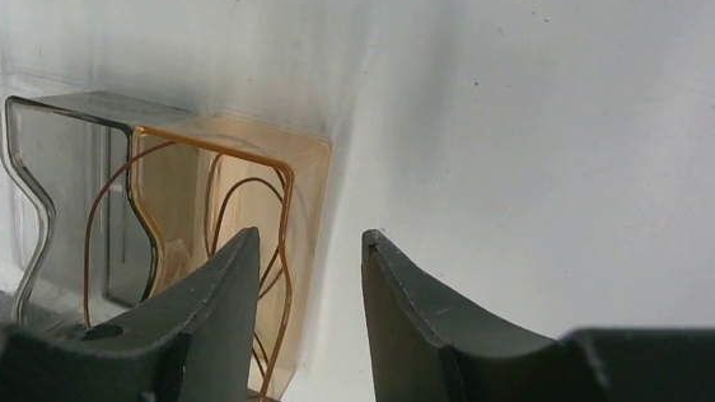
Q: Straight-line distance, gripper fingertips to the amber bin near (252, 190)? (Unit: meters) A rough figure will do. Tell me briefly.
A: The amber bin sits 0.14 meters from the gripper's fingertips.
